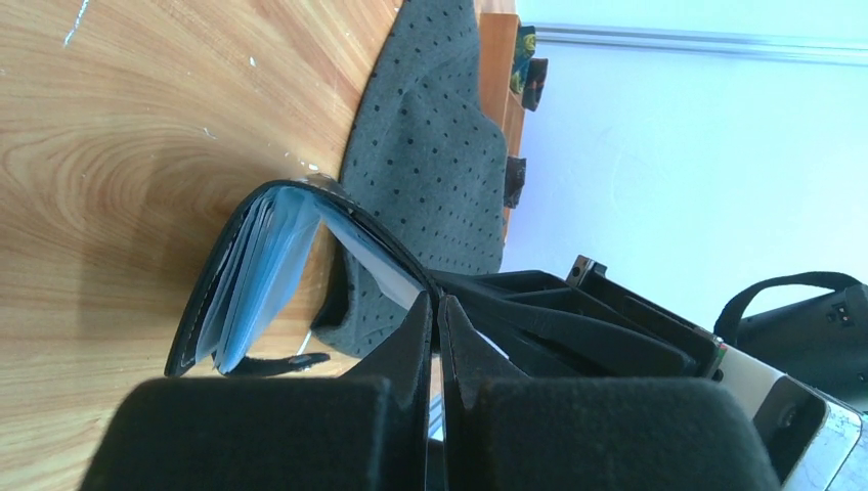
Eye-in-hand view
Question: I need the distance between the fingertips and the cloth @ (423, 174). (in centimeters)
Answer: 21.0 centimeters

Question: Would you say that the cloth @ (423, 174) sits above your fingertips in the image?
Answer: yes

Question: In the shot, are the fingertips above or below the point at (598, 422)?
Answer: above

